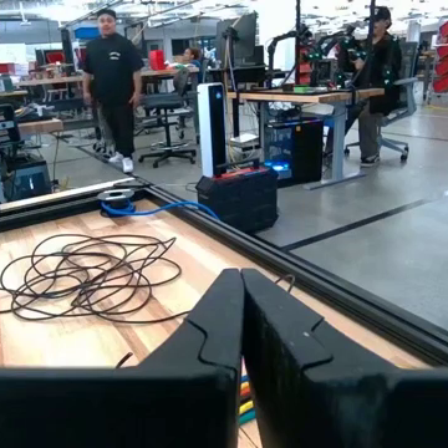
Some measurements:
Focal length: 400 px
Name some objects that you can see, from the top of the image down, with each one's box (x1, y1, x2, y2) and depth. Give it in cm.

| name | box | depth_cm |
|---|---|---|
| computer monitor | [217, 14, 258, 67] | 394.7 |
| office chair | [345, 42, 418, 162] | 350.0 |
| red bin | [149, 50, 166, 70] | 443.2 |
| office chair | [138, 68, 197, 168] | 454.4 |
| cable spool | [97, 189, 134, 218] | 73.0 |

